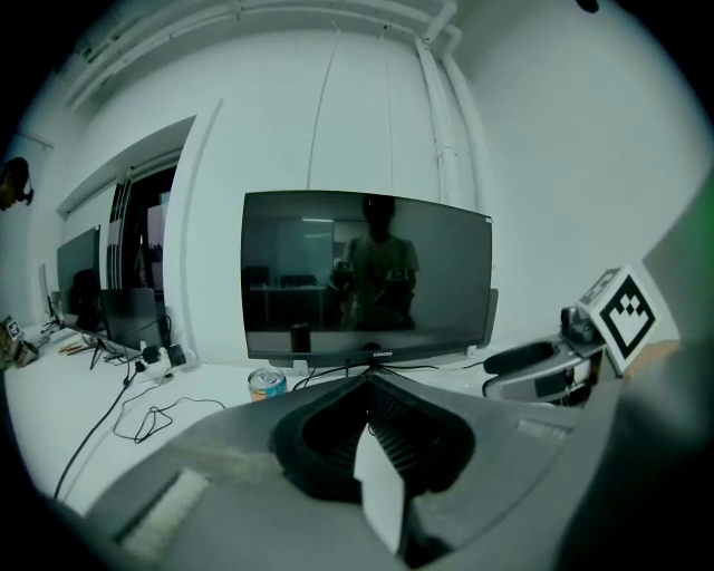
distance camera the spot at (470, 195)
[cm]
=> 60.8 cm or so.
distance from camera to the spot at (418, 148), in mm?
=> Roughly 562 mm.
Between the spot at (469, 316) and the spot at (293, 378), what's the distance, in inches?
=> Approximately 19.7 in.
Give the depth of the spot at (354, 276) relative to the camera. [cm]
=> It's about 34.1 cm away.
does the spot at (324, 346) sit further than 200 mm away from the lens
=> Yes.
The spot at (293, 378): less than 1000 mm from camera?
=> Yes.
